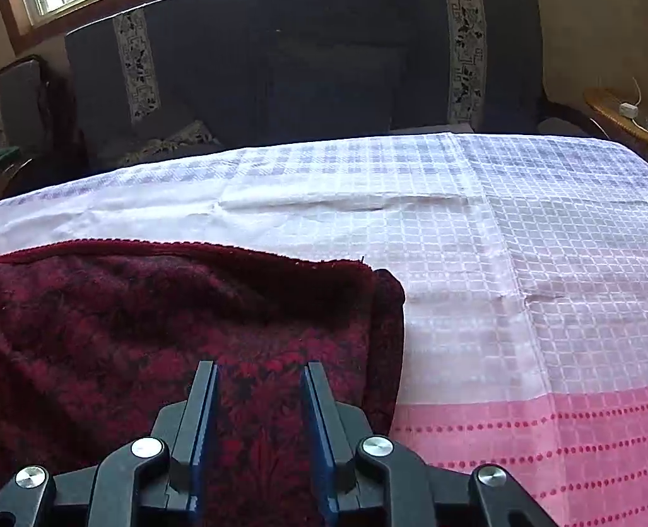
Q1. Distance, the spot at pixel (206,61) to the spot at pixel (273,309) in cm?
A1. around 112.2 centimeters

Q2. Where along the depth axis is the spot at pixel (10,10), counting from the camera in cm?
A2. around 96.3 centimeters

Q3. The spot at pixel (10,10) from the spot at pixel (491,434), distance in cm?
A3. around 194.7 centimeters

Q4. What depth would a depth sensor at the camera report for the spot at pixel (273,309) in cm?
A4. around 18.3 centimeters

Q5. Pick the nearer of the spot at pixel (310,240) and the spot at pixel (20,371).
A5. the spot at pixel (20,371)

